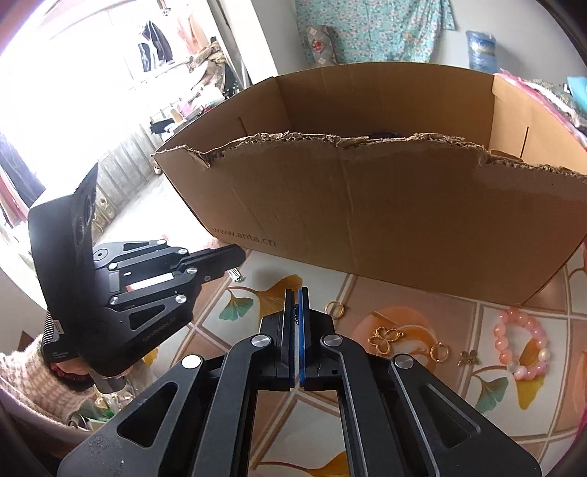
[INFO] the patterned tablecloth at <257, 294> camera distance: 0.17 m
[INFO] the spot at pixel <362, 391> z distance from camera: 0.05 m
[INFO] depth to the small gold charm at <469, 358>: 0.10 m
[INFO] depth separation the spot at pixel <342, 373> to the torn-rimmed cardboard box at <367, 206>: 0.04 m
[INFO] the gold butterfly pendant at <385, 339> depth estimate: 0.13 m
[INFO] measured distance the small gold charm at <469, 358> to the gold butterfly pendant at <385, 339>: 0.06 m
